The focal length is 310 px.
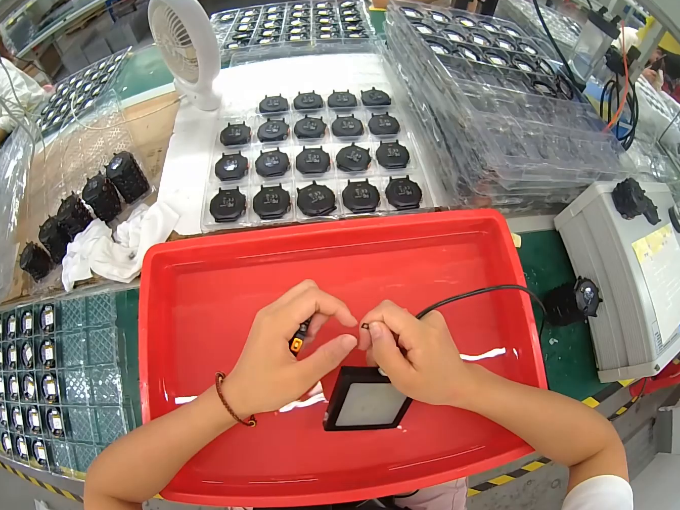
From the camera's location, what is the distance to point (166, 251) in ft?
1.061

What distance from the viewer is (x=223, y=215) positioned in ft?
1.224

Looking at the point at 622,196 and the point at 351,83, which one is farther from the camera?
the point at 351,83

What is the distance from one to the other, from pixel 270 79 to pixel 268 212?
30.1cm

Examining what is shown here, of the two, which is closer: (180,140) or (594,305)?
(594,305)

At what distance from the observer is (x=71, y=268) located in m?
0.330

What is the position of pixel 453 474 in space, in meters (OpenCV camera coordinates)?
(0.114, 0.216, 0.237)

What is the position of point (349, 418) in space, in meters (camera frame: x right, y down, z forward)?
(0.009, 0.153, 0.265)

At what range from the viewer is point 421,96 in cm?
42.4

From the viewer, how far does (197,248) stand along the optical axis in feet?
1.087

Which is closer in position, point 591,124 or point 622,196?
point 622,196

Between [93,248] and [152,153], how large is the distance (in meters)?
0.209

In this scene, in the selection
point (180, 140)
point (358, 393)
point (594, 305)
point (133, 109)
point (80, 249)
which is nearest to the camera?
point (358, 393)

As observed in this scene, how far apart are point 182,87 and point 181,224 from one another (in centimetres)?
30.1

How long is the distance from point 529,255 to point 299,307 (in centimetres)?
37.5

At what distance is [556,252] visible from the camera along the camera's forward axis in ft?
1.358

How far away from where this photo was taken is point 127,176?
1.221 feet

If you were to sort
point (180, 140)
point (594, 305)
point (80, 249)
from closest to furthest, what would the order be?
point (594, 305), point (80, 249), point (180, 140)

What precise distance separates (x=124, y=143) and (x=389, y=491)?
26.99 inches

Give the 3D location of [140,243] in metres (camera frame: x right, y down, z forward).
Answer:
(-0.271, -0.019, 0.362)

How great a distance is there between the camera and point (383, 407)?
271mm

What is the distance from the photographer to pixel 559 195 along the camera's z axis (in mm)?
357

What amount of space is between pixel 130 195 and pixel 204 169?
12.6cm
